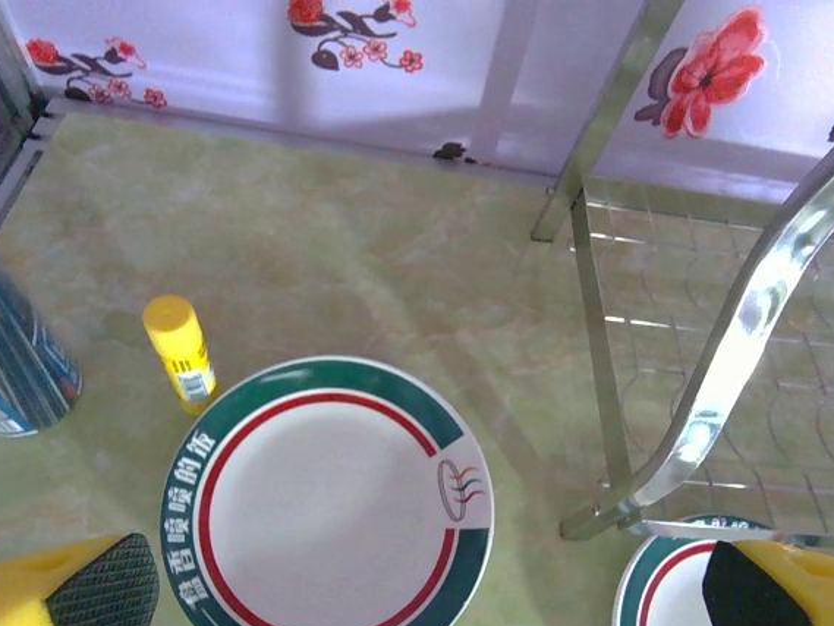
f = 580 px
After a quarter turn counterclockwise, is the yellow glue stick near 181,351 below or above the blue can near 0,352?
above
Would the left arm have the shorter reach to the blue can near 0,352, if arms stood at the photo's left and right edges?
yes
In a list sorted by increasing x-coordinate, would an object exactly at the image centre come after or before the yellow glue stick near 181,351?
after
